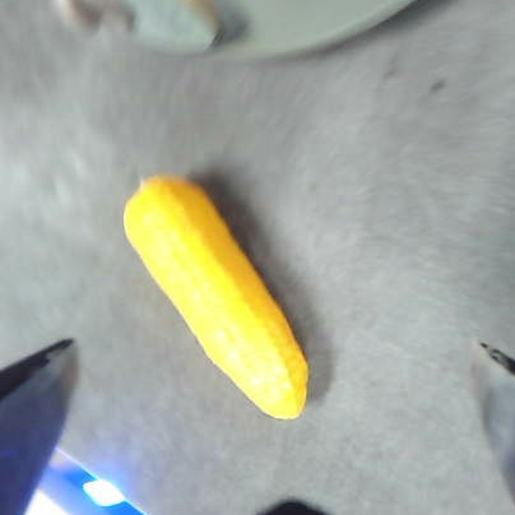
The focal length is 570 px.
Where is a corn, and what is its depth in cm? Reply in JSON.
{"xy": [180, 236], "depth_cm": 27.1}
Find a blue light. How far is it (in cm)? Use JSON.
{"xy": [103, 493], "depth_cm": 31.0}
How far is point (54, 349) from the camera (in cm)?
11.8
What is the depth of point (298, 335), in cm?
28.3
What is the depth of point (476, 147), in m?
0.261
